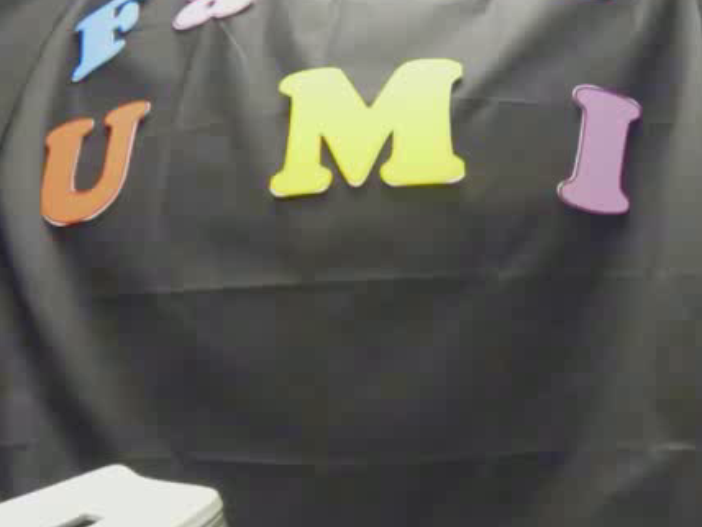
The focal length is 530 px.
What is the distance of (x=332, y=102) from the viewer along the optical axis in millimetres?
1151

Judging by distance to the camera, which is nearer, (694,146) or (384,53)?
(694,146)

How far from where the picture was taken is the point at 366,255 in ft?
3.552

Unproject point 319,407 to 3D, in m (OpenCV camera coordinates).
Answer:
(-0.076, 0.335, 1.069)

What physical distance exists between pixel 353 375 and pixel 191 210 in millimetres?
572

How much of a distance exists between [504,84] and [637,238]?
0.482 metres

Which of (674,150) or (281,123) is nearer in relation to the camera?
(674,150)

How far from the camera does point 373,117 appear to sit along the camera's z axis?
1.123 metres

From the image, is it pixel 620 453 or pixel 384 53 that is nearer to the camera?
pixel 620 453

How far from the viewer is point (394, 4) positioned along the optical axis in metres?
1.158

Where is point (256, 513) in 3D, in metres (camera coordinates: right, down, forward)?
(-0.255, 0.619, 1.075)

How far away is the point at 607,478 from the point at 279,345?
767 mm

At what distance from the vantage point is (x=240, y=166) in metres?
1.176

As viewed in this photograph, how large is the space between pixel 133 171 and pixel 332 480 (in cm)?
97.3

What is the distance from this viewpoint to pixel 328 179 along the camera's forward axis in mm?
1122

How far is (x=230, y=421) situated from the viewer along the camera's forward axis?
111.1cm

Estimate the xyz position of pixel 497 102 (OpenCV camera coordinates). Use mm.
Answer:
(283, -406, 1065)

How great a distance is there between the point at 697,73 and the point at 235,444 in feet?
4.548

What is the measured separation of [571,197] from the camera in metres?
1.003

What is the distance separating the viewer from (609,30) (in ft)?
3.366

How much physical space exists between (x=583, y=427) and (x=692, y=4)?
1.189 m
